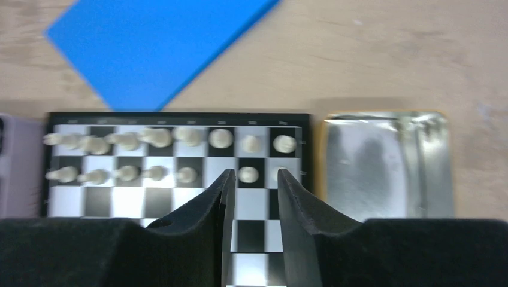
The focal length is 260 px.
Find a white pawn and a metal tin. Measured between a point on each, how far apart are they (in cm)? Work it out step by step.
White pawn: pixel (66, 174), depth ≈ 26.1 cm
Metal tin: pixel (387, 165), depth ≈ 28.0 cm
Difference in the image plane ≈ 33.4 cm
Depth difference = 28.0 - 26.1 = 1.9 cm
Straight-line distance = √(difference in the image plane² + depth difference²) = √(33.4² + 1.9²) = 33.5 cm
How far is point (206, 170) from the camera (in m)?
0.265
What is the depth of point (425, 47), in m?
0.293
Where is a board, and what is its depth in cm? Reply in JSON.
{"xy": [142, 200], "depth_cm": 26.3}
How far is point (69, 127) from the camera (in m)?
0.270
